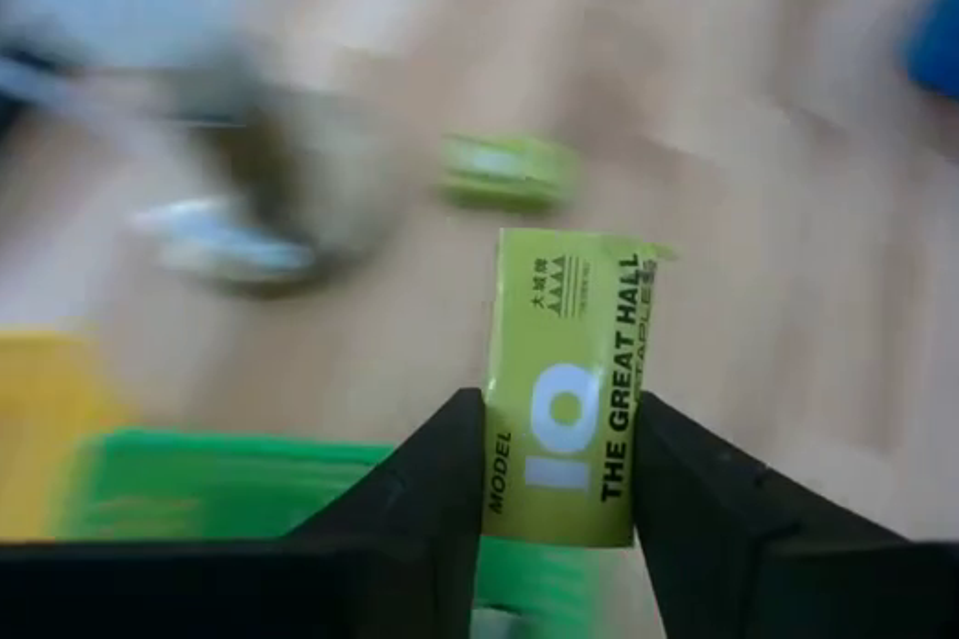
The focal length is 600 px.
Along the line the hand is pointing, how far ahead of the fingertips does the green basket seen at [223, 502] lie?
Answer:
about 7.4 cm
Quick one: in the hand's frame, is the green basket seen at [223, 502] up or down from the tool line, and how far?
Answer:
down: 7.7 cm
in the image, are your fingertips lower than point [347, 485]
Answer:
no
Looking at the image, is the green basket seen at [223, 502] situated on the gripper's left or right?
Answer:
left
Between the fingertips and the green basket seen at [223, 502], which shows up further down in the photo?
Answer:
the green basket seen at [223, 502]
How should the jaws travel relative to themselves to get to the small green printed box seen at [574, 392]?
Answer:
right: 0.2 cm / up: 1.1 cm / back: 1.1 cm
